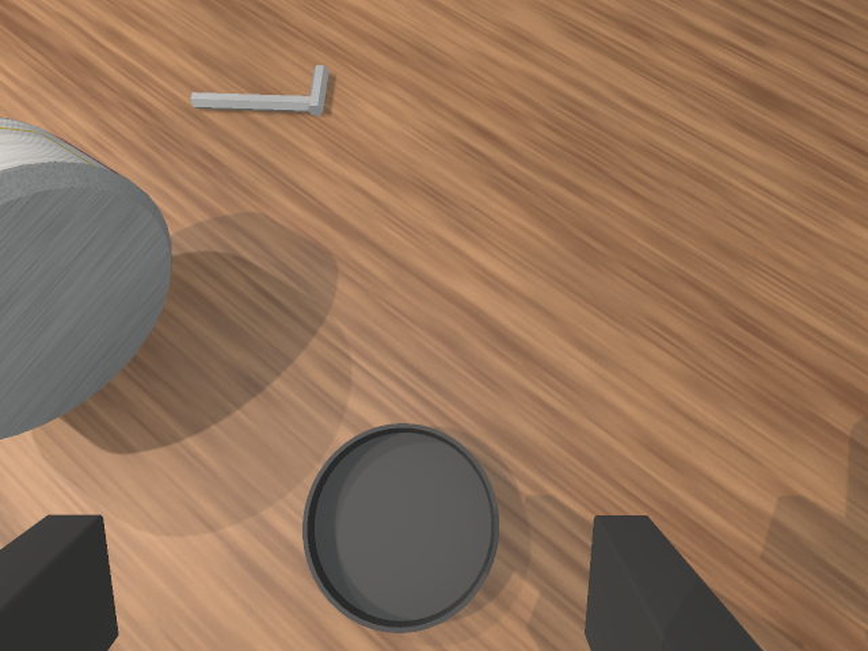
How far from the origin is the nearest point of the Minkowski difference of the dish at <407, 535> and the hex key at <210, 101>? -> 130 mm
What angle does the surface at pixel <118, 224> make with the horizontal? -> 90°
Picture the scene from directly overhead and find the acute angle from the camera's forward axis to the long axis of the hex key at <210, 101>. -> 85°
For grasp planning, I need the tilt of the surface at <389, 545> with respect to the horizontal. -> 0°
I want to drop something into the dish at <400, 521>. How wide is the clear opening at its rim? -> 54 mm
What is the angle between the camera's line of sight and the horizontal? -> 70°
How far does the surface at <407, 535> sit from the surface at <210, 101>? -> 181 mm
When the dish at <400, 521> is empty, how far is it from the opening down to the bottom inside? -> 9 mm
